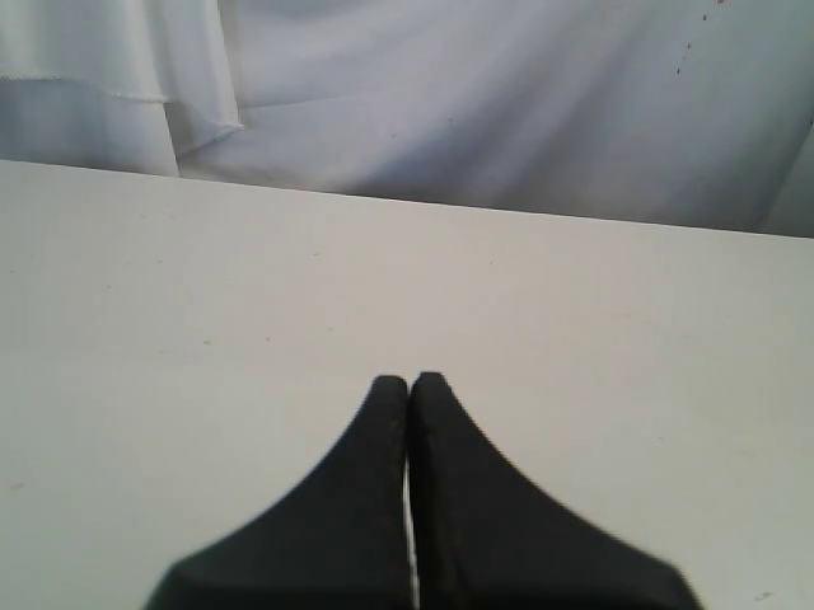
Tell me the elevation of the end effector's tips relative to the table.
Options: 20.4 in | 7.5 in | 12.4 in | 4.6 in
7.5 in
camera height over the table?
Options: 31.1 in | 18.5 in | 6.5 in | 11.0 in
11.0 in
